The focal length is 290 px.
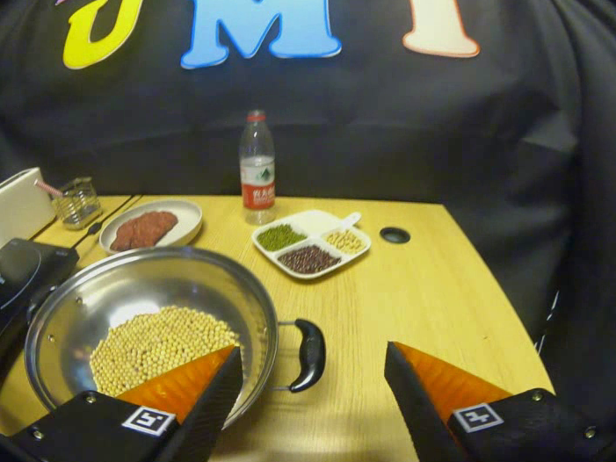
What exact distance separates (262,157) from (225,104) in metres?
0.200

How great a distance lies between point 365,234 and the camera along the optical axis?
1.560 ft

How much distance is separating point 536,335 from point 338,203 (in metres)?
0.720

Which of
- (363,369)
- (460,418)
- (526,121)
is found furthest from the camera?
(526,121)

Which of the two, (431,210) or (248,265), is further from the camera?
(431,210)

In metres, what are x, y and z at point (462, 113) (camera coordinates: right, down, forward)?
(0.308, -0.268, 0.457)

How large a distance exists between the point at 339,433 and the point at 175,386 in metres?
0.171

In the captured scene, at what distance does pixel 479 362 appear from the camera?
9.15 inches

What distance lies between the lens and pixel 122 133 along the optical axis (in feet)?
1.849

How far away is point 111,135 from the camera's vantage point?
0.566 m

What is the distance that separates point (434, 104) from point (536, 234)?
40.1cm

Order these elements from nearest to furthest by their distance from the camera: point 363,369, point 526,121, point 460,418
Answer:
point 460,418 < point 363,369 < point 526,121

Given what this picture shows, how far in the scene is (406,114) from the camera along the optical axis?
48.8 centimetres

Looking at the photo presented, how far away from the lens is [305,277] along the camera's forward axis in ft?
1.185

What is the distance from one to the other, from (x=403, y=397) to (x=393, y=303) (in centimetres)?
23.5

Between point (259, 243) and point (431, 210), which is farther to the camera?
point (431, 210)

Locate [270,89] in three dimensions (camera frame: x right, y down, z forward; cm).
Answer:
(-7.6, -32.6, 50.0)

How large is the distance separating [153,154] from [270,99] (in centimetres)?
32.2

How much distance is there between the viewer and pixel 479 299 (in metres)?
0.320

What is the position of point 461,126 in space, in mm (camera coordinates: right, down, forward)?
(309, -242, 471)

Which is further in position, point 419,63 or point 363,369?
point 419,63

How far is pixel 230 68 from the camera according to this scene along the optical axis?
47.9 centimetres

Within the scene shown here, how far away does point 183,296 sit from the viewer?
0.304 meters
